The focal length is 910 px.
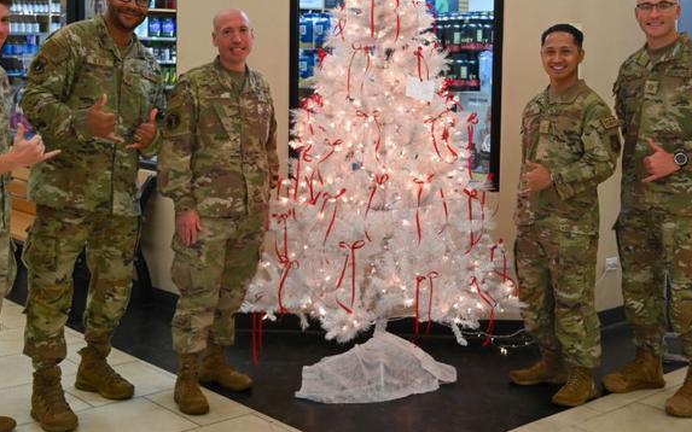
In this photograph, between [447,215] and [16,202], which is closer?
[447,215]

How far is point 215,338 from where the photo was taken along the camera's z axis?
422 centimetres

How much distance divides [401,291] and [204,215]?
1092mm

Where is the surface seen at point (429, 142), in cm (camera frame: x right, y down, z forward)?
(42, -36, 452)

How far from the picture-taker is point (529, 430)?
12.4 ft

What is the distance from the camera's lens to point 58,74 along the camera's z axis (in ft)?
12.2

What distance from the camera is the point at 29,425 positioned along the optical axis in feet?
12.5

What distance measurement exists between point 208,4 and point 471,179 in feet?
6.03

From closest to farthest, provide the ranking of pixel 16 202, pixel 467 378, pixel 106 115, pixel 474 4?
pixel 106 115, pixel 467 378, pixel 474 4, pixel 16 202

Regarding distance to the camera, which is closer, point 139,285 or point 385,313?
point 385,313

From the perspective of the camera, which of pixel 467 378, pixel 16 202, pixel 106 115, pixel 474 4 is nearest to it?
pixel 106 115

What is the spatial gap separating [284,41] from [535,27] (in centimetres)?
141

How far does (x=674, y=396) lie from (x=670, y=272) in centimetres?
56

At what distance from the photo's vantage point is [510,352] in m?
4.83

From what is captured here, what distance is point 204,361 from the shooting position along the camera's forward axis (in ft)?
14.1

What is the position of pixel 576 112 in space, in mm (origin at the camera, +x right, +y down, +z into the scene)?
(1015, -454, 3953)

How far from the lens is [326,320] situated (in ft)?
14.7

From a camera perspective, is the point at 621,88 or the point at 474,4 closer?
the point at 621,88

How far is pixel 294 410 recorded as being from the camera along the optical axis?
3997 millimetres

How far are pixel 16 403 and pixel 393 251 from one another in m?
1.82

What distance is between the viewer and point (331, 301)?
452 centimetres

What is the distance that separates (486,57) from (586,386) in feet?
6.85

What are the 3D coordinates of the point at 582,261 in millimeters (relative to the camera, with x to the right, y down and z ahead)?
(1050, 201, 4011)
